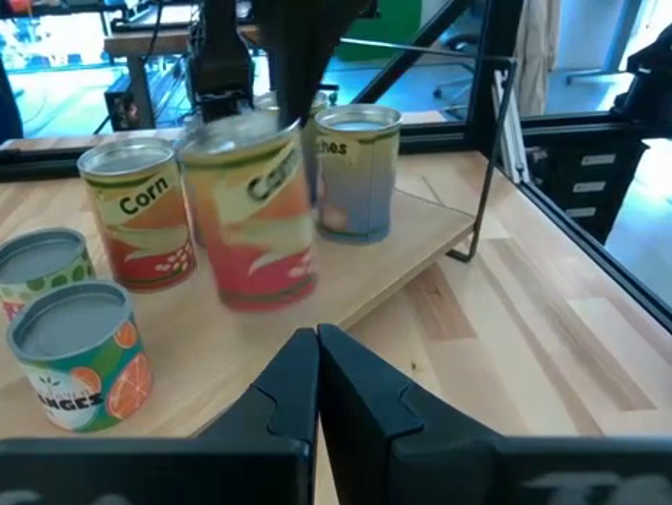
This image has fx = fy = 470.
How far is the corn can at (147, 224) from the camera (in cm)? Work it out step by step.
Actual size ~ 11.3 cm
Edge pixels: (120, 140), (168, 287)
Size in pixels = sqrt((168 - 120)**2 + (287 - 140)**2) = 155 px
Depth = focal length * actual size / size in pixels = 470 * 11.3 / 155 = 34.3 cm
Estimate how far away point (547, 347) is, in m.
0.345
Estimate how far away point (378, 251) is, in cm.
38.3
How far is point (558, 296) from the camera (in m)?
0.389
